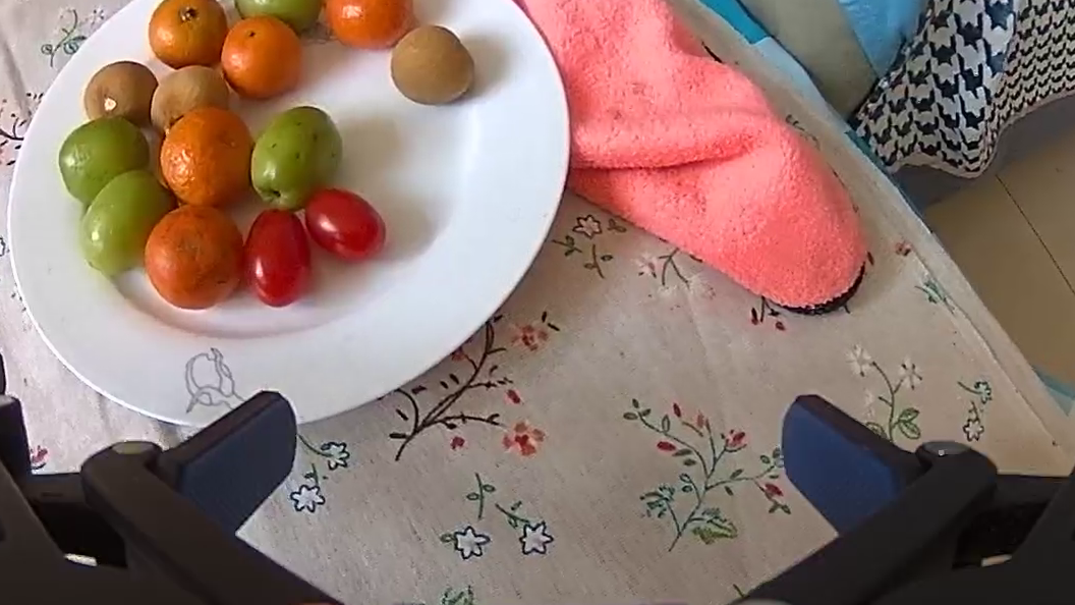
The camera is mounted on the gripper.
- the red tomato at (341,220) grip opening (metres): 0.019
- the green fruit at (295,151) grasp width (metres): 0.032
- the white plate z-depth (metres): 0.245
